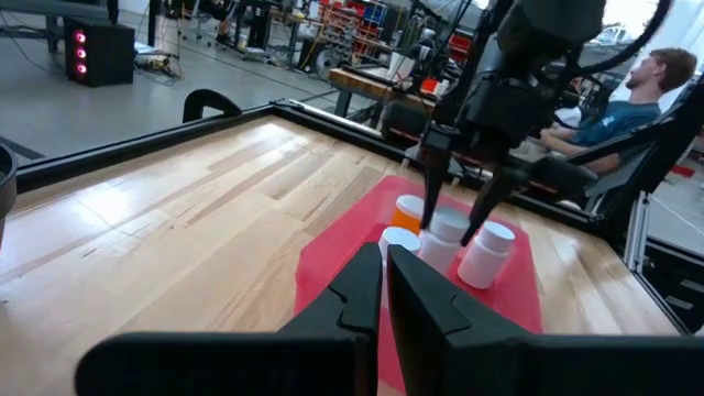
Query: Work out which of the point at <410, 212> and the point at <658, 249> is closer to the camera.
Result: The point at <410, 212>, by the look of it.
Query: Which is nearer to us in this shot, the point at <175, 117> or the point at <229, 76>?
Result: That would be the point at <175, 117>.
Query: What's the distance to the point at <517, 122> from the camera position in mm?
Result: Somewhere near 279 millimeters.
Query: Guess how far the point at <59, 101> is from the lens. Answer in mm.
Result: 2424 millimeters, roughly.
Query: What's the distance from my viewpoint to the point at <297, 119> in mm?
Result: Looks like 771 millimeters.
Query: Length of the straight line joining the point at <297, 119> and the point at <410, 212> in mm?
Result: 471 millimeters
